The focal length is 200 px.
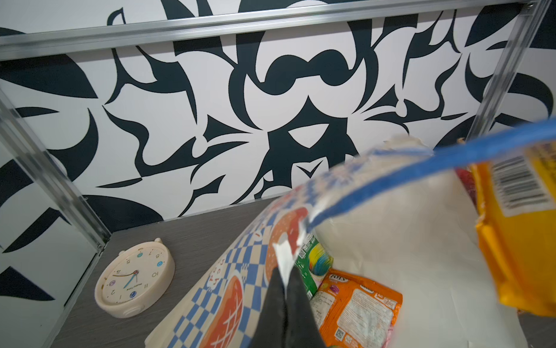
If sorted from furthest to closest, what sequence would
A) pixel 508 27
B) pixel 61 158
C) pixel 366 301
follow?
pixel 508 27 → pixel 61 158 → pixel 366 301

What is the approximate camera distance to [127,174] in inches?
19.72

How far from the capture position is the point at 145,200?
1.790 feet

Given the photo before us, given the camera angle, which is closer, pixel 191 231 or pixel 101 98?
pixel 101 98

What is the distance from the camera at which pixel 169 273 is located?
414 millimetres

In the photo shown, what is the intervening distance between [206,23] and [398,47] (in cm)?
45.4

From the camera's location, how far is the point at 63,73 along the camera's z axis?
1.237 ft

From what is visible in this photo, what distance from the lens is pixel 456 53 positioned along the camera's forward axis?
51.9cm

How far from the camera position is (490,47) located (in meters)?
0.528

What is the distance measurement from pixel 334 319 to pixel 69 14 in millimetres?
631

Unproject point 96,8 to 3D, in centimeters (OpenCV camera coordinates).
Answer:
(-31.0, -26.4, 33.8)

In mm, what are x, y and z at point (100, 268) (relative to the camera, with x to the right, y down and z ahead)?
(-391, 193, 460)

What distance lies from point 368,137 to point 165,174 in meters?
0.580

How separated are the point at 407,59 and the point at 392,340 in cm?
57.4

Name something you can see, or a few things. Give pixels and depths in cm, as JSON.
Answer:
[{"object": "glossy orange packet", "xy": [355, 306], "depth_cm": 31.0}]

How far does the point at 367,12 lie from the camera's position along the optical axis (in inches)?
15.80

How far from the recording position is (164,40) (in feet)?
1.180

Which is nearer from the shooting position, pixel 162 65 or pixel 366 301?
pixel 366 301
